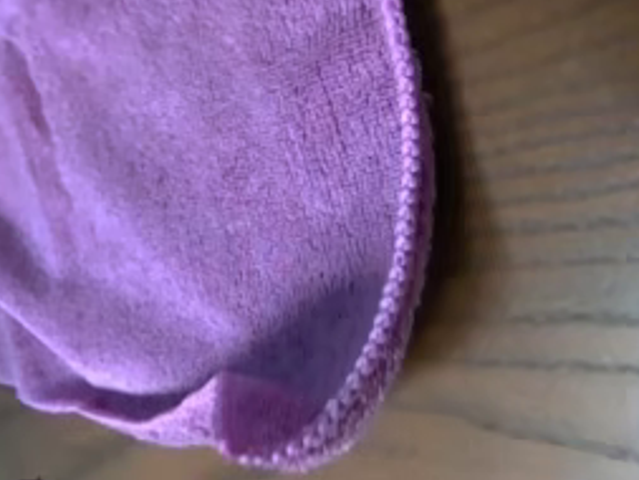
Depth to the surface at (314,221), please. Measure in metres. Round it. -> 0.17 metres
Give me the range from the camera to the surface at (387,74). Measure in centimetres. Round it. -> 15 centimetres
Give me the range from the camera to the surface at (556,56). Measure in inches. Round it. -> 5 inches
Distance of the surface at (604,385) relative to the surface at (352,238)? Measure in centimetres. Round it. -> 6 centimetres
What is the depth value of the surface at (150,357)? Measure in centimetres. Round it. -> 23 centimetres
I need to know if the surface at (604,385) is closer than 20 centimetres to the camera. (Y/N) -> Y
